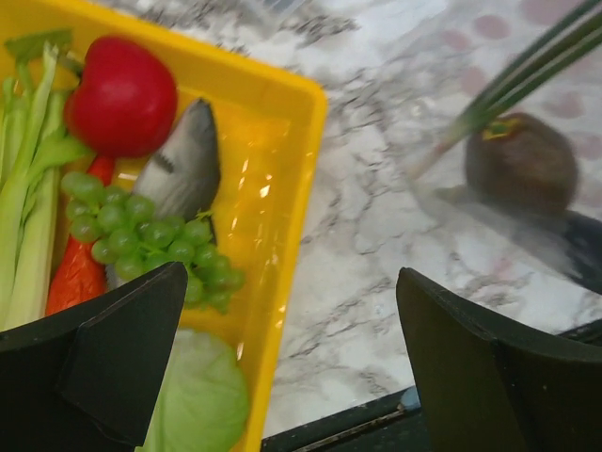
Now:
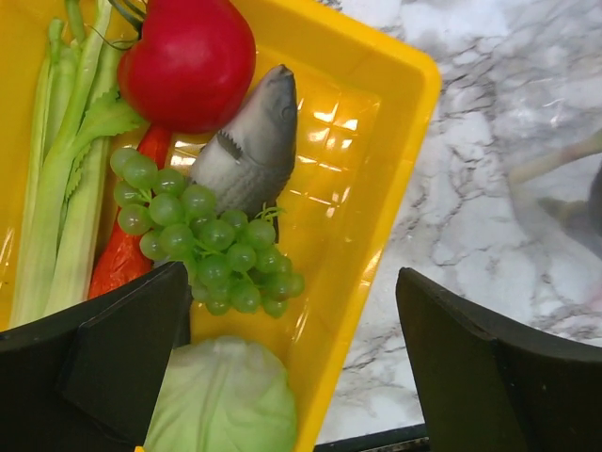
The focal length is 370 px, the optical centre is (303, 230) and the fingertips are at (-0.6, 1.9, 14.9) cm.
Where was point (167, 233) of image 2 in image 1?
[115, 235]
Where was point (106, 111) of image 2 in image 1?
[56, 145]
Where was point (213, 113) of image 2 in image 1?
[146, 137]
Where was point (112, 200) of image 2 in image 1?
[64, 219]
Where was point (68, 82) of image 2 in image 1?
[20, 126]
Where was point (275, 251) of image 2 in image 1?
[212, 249]
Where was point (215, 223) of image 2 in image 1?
[155, 224]
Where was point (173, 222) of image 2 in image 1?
[119, 226]
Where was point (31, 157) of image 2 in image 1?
out of view
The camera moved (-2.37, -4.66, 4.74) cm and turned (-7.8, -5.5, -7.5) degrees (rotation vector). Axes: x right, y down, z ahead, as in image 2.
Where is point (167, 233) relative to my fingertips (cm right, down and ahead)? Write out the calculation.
Same point in image 1: (115, 235)
Lens distortion: small
With the camera's turn undone = (115, 235) rotated by (7.8, 5.5, 7.5) degrees = (160, 164)
Shift in y = 164 - 233 = -69 px
Pixels from centre = 164 - 230 = -66 px
Depth = (focal length × move down - pixels from centre × move ahead) / shift = (370 × (-4.66) - (-66) × 4.74) / (-69) = (-1724.2 - (-312.84)) / (-69) = -1411.36 / (-69) = 20.5 cm
Right of the camera = (x - centre x) × depth / focal length = (167 - 303) × 20.5 / 370 = -7.5 cm
Down from the camera = (y - centre y) × depth / focal length = (233 - 230) × 20.5 / 370 = 0.2 cm
Offset = (right, down, depth) - fingertips = (-7.5, 0.2, 20.5) - (-0.6, 1.9, 14.9) = (-6.9, -1.7, 5.6) cm
Would closing now pinch that exact spot? no
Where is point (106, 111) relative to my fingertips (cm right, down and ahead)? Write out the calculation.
Same point in image 1: (56, 145)
Lens distortion: small
With the camera's turn undone = (56, 145) rotated by (7.8, 5.5, 7.5) degrees = (110, 67)
Shift in y = 67 - 111 = -44 px
Pixels from centre = 67 - 230 = -163 px
Depth = (focal length × move down - pixels from centre × move ahead) / shift = (370 × (-4.66) - (-163) × 4.74) / (-44) = (-1724.2 - (-772.62)) / (-44) = -951.58 / (-44) = 21.6 cm
Right of the camera ≈ -11.7 cm
Down from the camera ≈ -7.0 cm
Offset = (right, down, depth) - fingertips = (-11.7, -7.0, 21.6) - (-0.6, 1.9, 14.9) = (-11.1, -8.9, 6.7) cm
Would closing now pinch that exact spot? no
